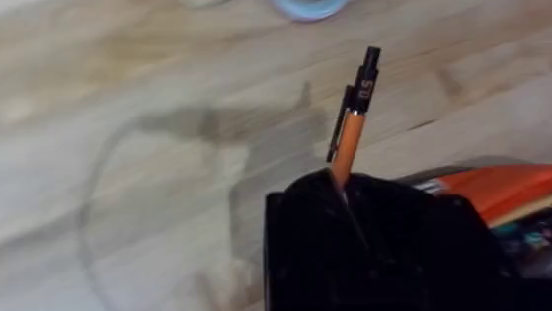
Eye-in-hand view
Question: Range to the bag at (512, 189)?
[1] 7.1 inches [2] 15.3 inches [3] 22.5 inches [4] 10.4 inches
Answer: 4

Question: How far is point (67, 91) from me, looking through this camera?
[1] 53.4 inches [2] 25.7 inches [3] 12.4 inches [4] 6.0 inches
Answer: 3

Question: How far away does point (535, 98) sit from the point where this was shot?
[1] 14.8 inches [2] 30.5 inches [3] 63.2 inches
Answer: 1

